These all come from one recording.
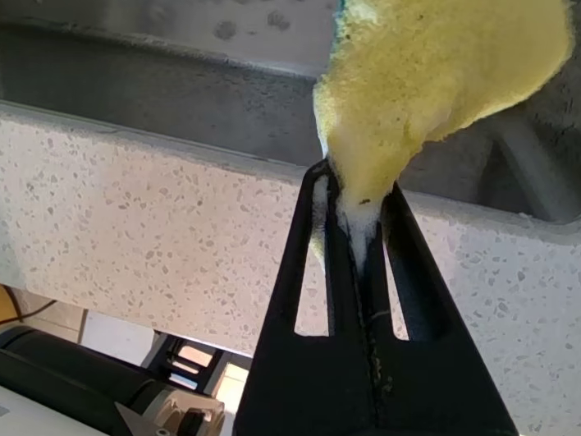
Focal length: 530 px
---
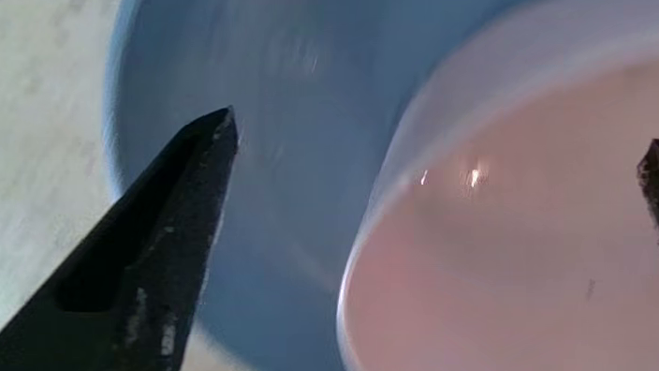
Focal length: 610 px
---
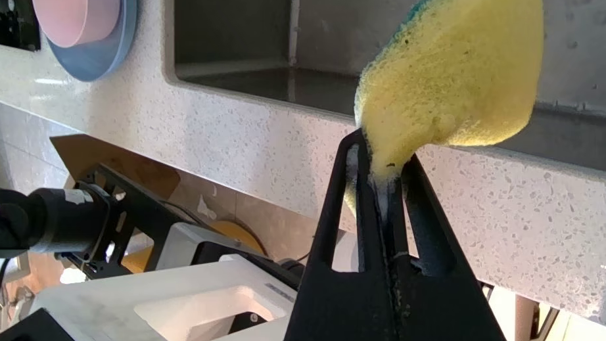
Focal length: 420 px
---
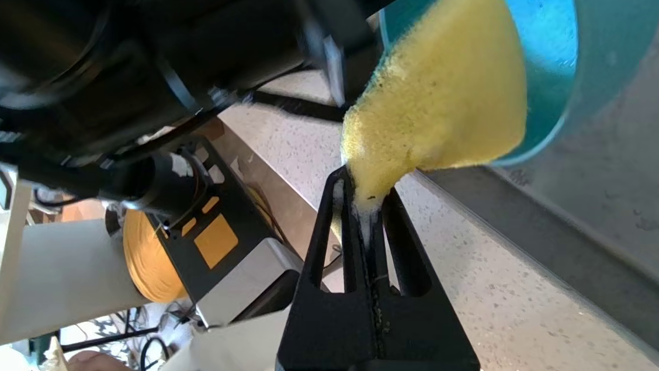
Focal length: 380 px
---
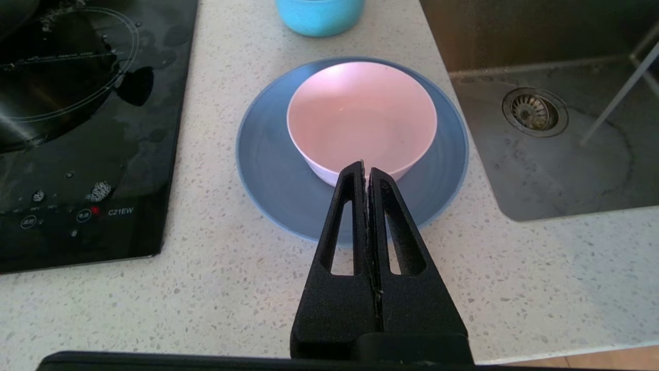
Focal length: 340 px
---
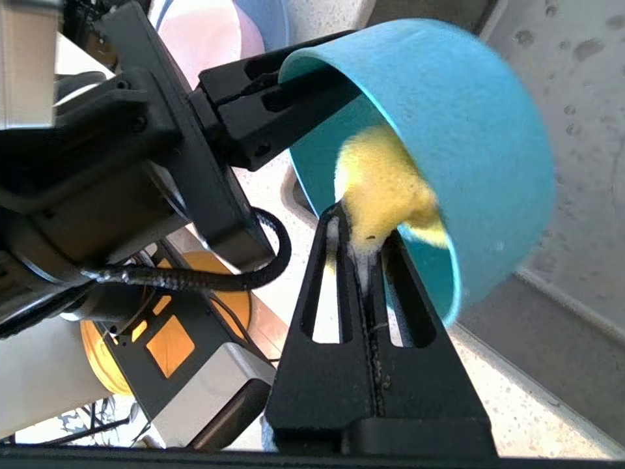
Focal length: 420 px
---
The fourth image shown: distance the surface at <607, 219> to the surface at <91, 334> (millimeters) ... 2010
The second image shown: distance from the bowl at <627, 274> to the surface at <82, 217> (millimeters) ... 155
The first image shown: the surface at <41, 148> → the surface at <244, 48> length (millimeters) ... 211
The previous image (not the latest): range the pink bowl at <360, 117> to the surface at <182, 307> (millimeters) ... 214
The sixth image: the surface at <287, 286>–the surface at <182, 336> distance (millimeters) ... 185
